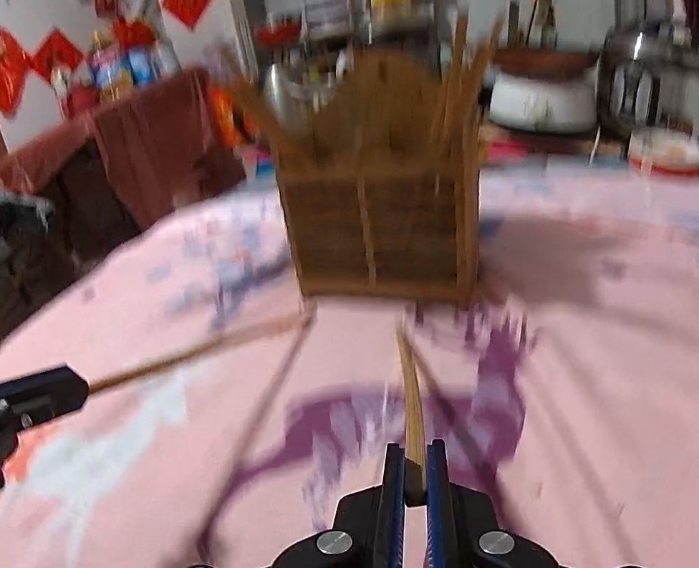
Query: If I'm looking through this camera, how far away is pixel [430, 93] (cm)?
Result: 31.5 cm
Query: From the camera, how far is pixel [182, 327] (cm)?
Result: 37.3 cm
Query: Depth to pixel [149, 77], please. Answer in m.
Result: 1.709 m
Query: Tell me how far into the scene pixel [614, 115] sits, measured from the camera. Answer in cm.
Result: 71.1 cm
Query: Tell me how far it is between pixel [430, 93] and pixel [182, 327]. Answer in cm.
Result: 28.3 cm
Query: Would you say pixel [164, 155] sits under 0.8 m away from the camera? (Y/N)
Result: N
